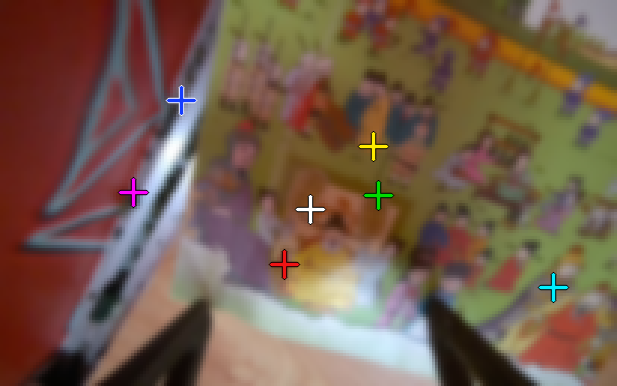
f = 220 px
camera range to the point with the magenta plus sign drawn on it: 15 cm
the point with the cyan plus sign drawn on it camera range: 9 cm
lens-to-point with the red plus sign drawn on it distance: 9 cm
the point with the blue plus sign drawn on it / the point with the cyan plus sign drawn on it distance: 20 cm
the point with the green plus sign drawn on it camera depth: 8 cm
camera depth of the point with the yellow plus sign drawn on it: 8 cm
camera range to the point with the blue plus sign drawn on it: 13 cm
